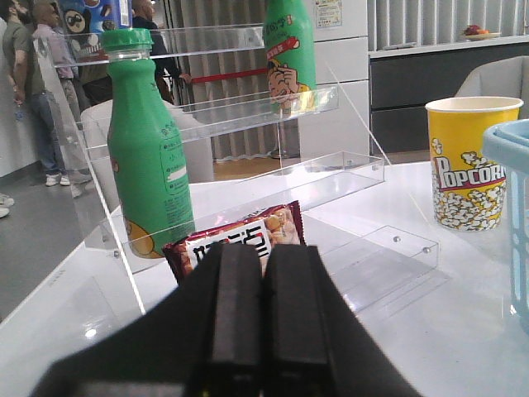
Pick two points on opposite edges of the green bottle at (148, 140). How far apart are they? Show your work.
Actual size ≈ 6.3 cm
Edges: (108, 149), (179, 134)
Size in the image = sqrt((179 - 108)^2 + (149 - 134)^2) = 73 px
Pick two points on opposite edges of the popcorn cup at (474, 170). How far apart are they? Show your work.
Actual size ≈ 19.2 cm
Edges: (474, 97), (474, 231)
Size in the image = 231 - 97 = 134 px
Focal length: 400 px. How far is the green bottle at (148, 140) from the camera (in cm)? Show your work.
Depth = focal length * actual size / size in the image = 400 * 6.3 / 73 = 34.5 cm
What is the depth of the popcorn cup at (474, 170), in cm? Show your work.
Depth = focal length * actual size / size in the image = 400 * 19.2 / 134 = 57.3 cm
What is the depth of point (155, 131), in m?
0.353
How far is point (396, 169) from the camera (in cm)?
88.4
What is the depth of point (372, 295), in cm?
45.7
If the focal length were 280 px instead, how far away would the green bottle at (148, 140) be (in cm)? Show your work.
Depth = focal length * actual size / size in the image = 280 * 6.3 / 73 = 24.2 cm
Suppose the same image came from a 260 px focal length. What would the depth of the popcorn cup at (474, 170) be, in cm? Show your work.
Depth = focal length * actual size / size in the image = 260 * 19.2 / 134 = 37.3 cm
